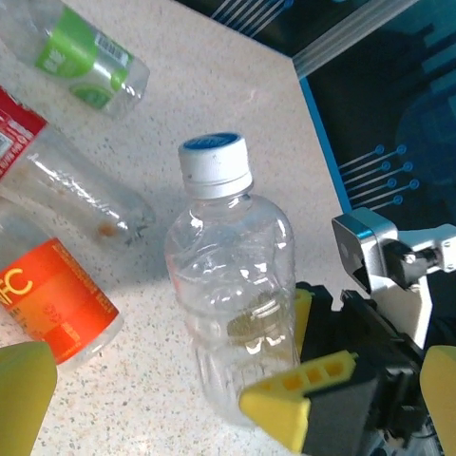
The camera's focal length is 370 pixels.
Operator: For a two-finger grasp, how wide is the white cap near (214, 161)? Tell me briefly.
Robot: Just about 2.8 cm.
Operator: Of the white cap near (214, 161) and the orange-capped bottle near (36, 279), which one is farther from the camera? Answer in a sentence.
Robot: The orange-capped bottle is more distant.
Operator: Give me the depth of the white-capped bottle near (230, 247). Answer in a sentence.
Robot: That's 16.6 cm.
